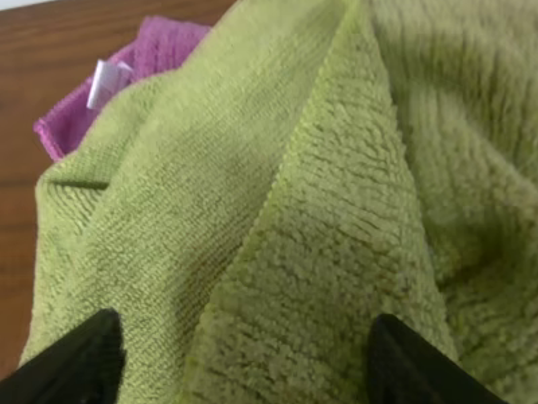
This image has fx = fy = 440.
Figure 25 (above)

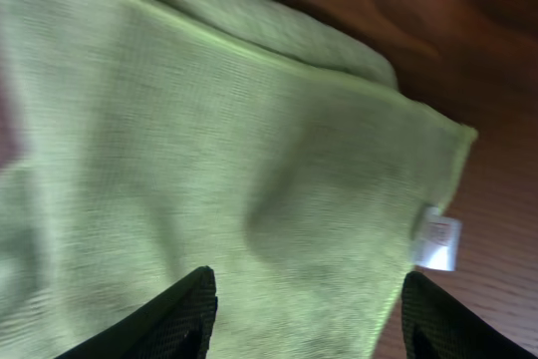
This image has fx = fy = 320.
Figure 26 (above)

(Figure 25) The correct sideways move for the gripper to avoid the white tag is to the right.
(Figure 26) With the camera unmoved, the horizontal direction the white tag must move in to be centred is left.
